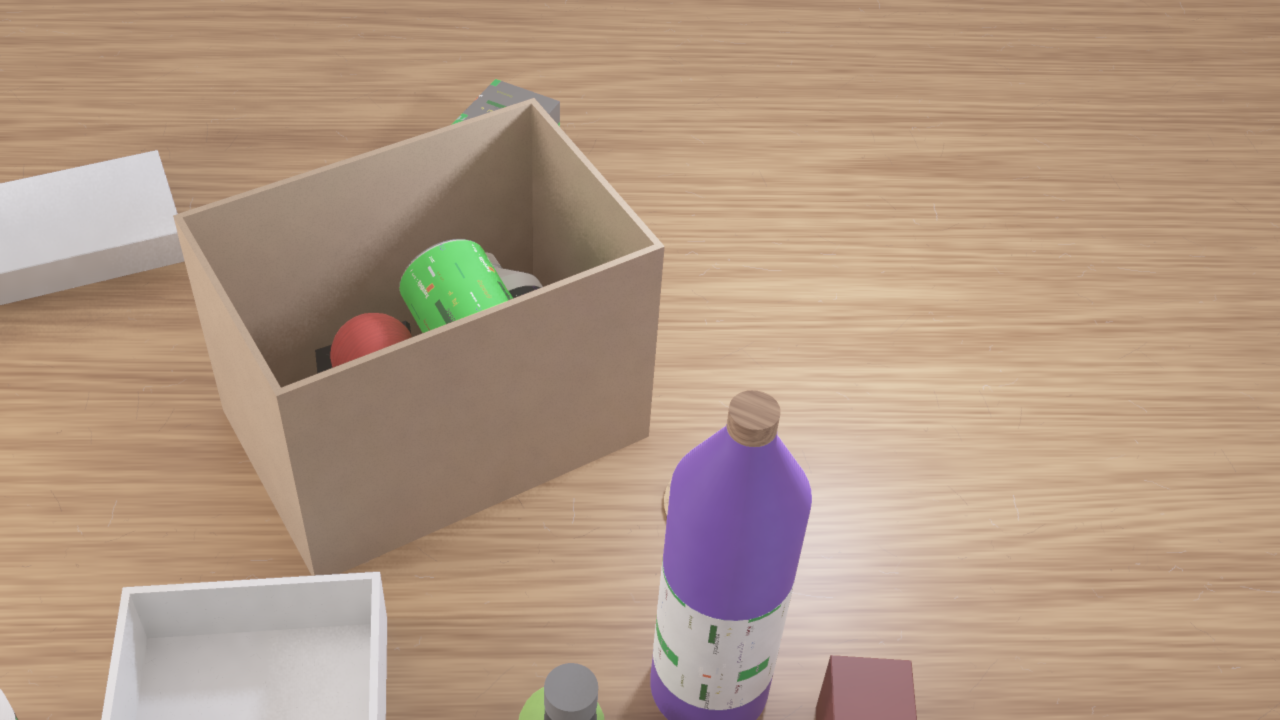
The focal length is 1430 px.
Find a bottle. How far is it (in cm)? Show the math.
Location: (728, 567)
Opposite edges: (664, 549), (797, 564)
Apparent size = √((797 - 664)² + (564 - 549)²) = 134 px
Real size ≈ 8.4 cm
Depth = focal length · real size / apparent size = 1430 · 8.4 / 134 = 89.6 cm
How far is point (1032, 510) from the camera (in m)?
1.18
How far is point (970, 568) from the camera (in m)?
1.14
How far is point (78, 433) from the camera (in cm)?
118.4
